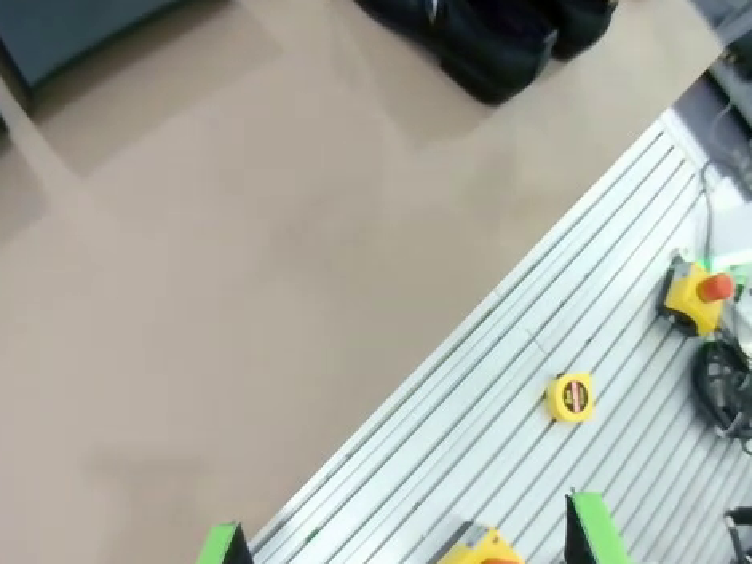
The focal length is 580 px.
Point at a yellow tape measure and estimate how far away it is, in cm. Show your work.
Pixel: (572, 393)
Edge pixels: (569, 373), (569, 422)
Apparent size = 422 − 373 = 49 px
Actual size ≈ 5.9 cm
Depth = focal length × actual size ÷ apparent size = 580 × 5.9 ÷ 49 = 69.8 cm
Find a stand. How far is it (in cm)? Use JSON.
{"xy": [79, 11], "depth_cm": 33.7}
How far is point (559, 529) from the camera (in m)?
0.666
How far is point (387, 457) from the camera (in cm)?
60.2
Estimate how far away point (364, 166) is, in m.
0.482
